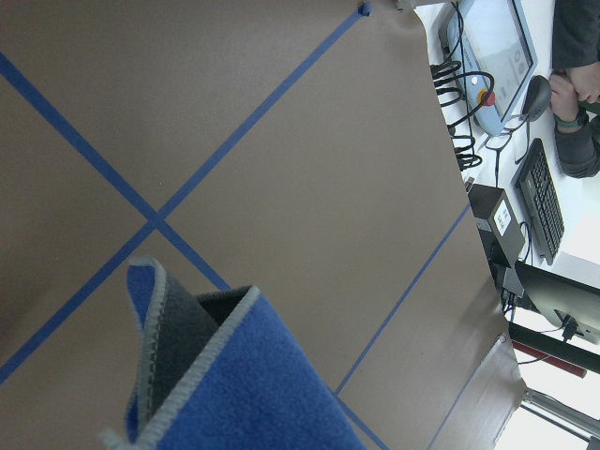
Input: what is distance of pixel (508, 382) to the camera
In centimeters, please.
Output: 113.6 centimeters
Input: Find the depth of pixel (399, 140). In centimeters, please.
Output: 58.6 centimeters
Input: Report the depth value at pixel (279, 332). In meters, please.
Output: 0.168 meters
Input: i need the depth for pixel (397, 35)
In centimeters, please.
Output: 53.0 centimeters
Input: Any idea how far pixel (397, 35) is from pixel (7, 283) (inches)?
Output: 18.9 inches
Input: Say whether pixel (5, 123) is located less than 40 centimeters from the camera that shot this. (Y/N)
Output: Y
